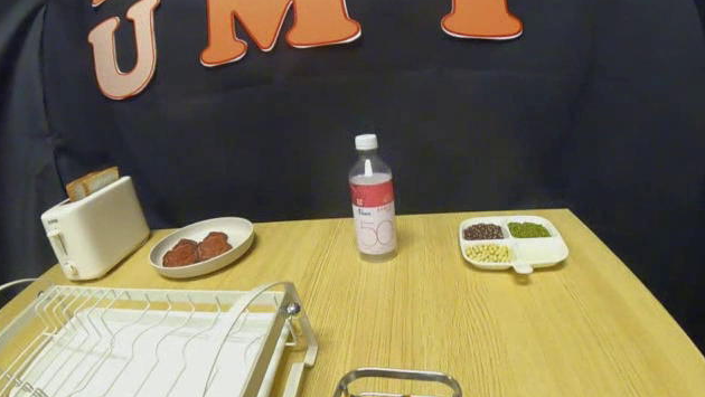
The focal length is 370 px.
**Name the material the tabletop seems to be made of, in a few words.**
Light wood or wood laminate

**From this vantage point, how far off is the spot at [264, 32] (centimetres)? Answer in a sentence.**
The camera is separated from the spot at [264, 32] by 64.6 cm.

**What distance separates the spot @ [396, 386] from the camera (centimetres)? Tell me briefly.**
The spot @ [396, 386] appears at a camera distance of 26.5 cm.

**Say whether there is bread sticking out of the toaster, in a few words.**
Yes, there is.

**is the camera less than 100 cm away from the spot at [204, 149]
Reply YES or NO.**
YES

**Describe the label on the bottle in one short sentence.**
The label has a red band at the top and a pale lower part with a large number 50.

